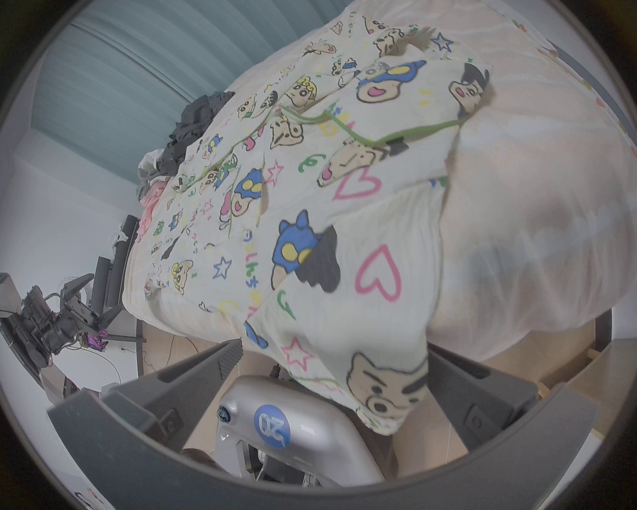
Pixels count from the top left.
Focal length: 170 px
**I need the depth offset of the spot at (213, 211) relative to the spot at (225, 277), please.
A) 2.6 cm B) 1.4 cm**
A

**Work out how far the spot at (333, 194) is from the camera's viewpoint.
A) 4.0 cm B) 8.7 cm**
B

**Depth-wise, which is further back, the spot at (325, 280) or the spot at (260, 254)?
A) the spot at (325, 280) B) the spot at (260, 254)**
B

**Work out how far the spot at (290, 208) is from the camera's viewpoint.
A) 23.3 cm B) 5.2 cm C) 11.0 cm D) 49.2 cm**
C

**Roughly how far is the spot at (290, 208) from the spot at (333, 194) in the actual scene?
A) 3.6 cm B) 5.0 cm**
A

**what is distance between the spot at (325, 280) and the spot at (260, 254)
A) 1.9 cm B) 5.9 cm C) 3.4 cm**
B

